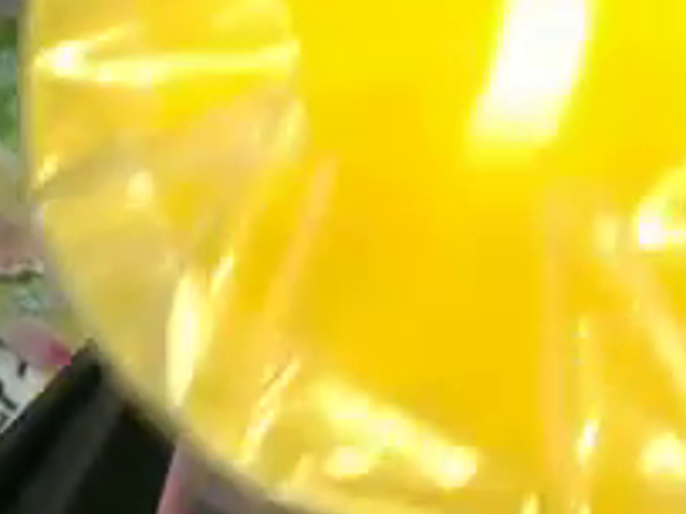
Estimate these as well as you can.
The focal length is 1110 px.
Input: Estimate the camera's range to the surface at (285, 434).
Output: 58 millimetres
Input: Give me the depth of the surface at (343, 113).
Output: 62 millimetres
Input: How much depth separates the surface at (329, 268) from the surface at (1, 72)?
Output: 223 millimetres
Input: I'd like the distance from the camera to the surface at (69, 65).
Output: 69 millimetres
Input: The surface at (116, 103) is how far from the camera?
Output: 67 millimetres
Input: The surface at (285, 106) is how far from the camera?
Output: 64 millimetres
